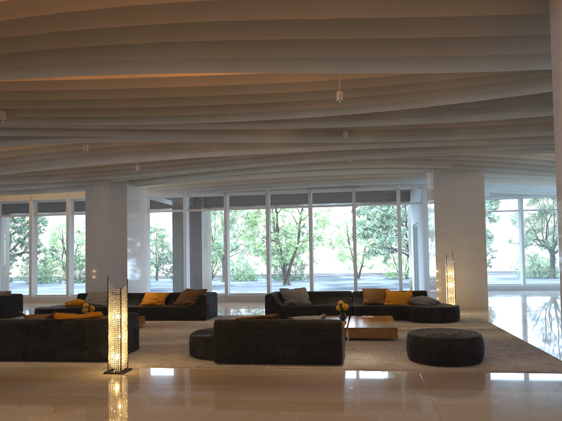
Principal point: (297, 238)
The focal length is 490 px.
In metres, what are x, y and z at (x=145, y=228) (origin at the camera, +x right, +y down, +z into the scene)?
(-4.61, -0.29, 14.74)

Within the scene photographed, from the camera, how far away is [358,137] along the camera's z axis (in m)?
8.93

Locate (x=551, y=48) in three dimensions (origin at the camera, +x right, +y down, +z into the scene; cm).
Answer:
(240, -180, 459)

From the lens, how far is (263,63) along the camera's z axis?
5568 millimetres

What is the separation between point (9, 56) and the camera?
547cm

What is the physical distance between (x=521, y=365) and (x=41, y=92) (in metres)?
7.52

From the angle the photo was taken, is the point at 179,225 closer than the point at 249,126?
No

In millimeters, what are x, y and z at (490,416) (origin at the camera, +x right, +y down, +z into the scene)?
(1639, 1520, 4143)

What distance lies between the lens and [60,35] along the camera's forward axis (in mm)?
5205

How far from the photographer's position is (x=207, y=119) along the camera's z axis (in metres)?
7.55

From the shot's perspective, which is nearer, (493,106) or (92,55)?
(92,55)

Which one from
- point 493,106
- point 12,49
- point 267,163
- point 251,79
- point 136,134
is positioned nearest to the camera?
point 12,49

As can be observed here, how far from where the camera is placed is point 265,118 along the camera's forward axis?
7.47 meters

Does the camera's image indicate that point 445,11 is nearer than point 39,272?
Yes

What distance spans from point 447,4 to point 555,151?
179 centimetres

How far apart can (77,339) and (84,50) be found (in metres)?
3.70

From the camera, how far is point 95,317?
6751 millimetres

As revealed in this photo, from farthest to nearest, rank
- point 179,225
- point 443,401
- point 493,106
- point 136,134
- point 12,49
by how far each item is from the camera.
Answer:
point 179,225 > point 136,134 > point 493,106 > point 12,49 > point 443,401

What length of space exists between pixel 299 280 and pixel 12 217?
407 inches

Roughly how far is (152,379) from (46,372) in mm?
1512

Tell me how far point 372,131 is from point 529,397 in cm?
550

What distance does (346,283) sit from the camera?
50.3 feet

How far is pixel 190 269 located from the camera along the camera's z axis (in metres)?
16.1
